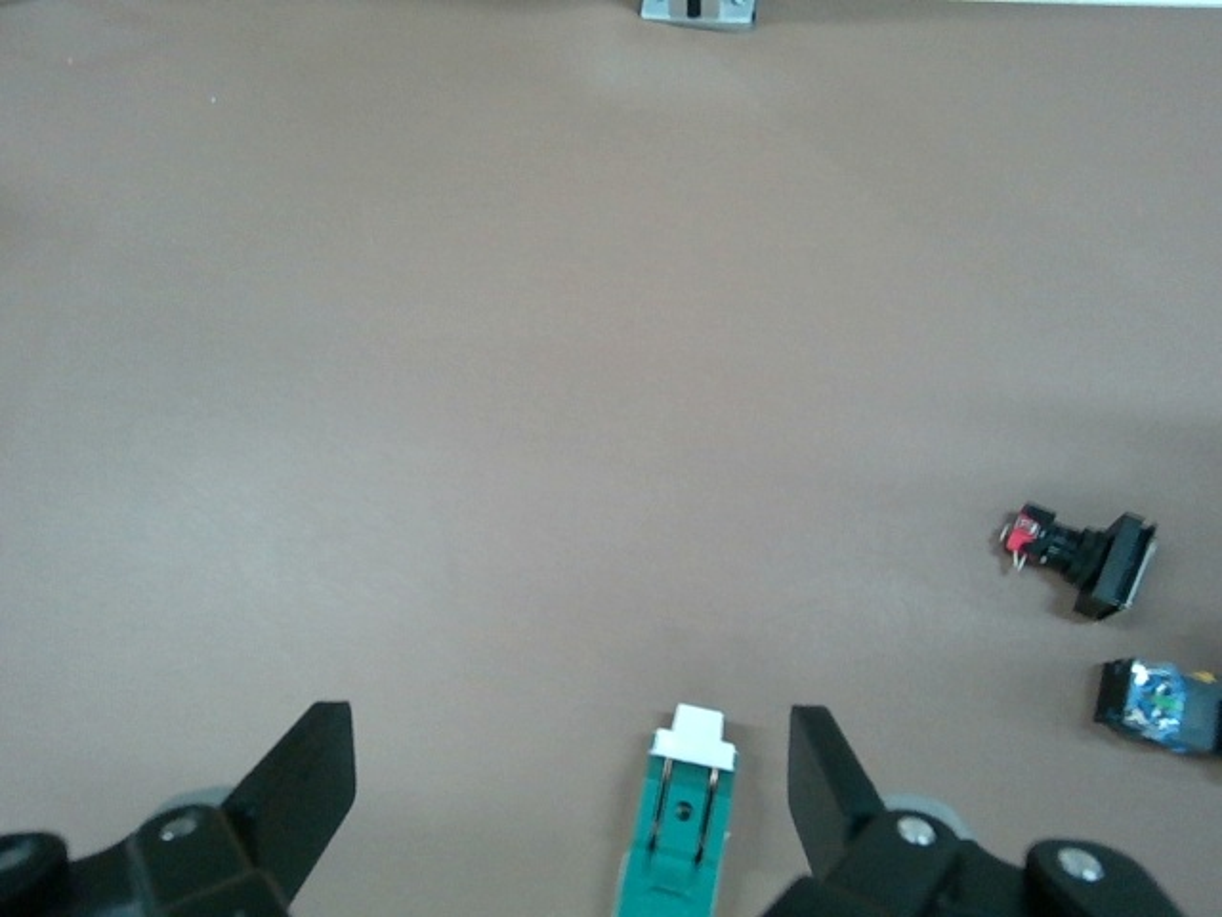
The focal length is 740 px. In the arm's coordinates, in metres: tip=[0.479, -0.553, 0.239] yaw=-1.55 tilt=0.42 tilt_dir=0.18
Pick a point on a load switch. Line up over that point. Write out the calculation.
Load switch: pixel (684, 841)
Spot straight below the gripper: (636, 730)
Error right in the picture ≈ 0.024 m
Error up in the picture ≈ -0.049 m
Picture right, in the arm's axes = (cos(yaw), sin(yaw)) = (cos(-1.55), sin(-1.55)) = (0.021, -1.000)
Picture up, in the arm's axes = (-sin(yaw), cos(yaw)) = (1.000, 0.021)
Move = error right · picture right + error up · picture up = 0.024 · (0.021, -1.000) + (-0.049) · (1.000, 0.021) = (-0.048, -0.025) m
Goal = tip + move = (0.479, -0.553) + (-0.048, -0.025) = (0.431, -0.578) m
Length of the move = √((-0.048)² + (-0.025)²) = 0.054 m
Lined up already (within 0.02 m)? 0.054 ≥ 0.02, so no
